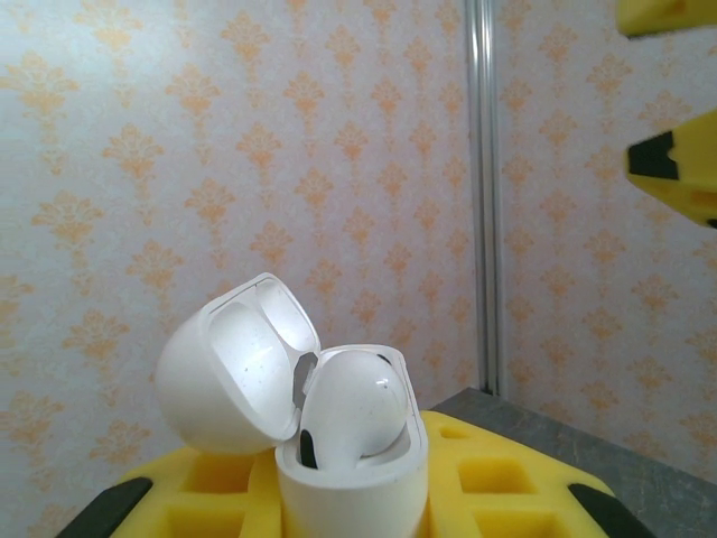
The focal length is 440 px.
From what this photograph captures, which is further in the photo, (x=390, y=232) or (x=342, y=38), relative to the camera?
(x=390, y=232)

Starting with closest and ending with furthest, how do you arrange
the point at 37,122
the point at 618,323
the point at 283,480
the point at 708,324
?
the point at 283,480
the point at 37,122
the point at 708,324
the point at 618,323

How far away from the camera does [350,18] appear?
1.946 feet

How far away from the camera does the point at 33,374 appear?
0.424 meters

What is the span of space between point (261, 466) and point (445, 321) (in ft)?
2.428

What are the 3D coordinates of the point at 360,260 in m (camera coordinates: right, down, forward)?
(0.011, -0.014, 0.654)

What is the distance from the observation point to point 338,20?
1.916 ft

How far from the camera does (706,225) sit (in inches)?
6.51

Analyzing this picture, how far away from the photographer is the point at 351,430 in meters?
0.067

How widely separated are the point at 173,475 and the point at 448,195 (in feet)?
2.390

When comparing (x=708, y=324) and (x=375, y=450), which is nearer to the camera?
(x=375, y=450)

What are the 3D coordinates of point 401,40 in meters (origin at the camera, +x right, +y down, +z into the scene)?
(0.072, -0.341, 0.652)

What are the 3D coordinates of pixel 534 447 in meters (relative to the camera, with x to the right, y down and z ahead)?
(0.271, 0.264, 0.651)

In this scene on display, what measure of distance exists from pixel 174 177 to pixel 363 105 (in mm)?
287

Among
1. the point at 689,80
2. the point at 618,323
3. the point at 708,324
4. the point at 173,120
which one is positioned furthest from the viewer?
the point at 618,323

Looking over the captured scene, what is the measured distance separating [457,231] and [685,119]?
1.143ft

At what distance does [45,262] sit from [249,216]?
215 millimetres

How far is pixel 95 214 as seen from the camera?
441 mm

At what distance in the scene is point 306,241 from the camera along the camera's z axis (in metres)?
0.594

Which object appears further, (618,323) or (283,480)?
(618,323)

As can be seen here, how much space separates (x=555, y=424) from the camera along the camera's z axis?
0.703 m

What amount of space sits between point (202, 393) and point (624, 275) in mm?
716

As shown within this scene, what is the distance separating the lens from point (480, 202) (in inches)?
30.80
